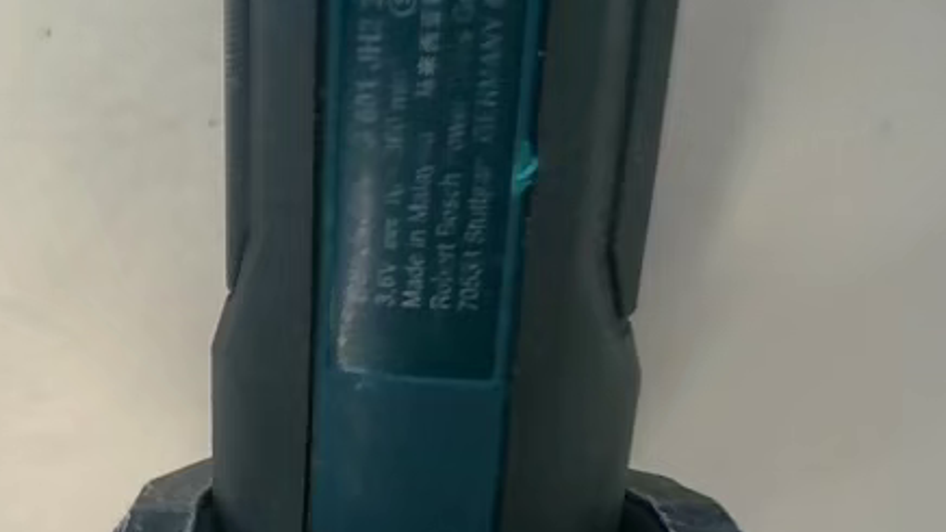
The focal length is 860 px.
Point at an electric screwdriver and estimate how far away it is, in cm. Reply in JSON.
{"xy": [450, 38], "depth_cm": 5.8}
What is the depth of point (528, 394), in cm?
6.3
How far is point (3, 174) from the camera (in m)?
0.10
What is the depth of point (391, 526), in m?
0.07
